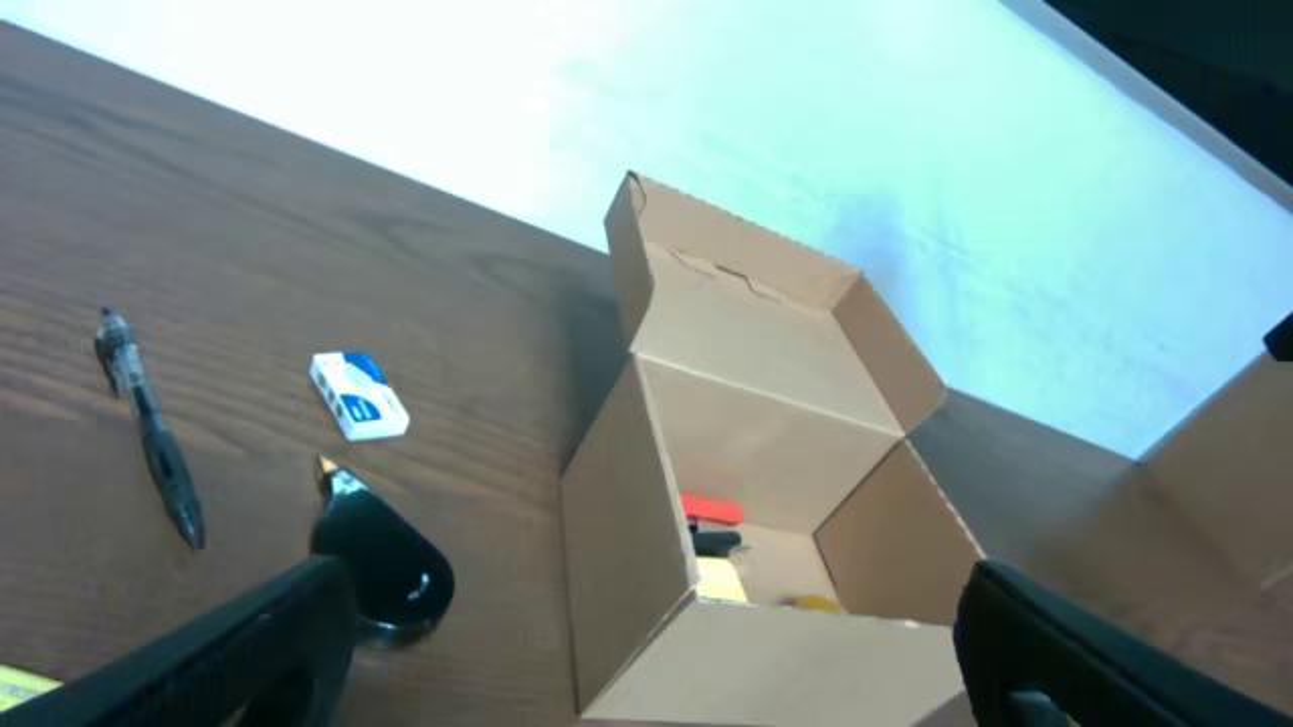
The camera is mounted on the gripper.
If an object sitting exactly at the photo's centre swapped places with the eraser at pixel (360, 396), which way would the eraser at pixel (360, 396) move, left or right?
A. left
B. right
B. right
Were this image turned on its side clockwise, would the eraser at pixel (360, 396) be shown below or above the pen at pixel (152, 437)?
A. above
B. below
B. below
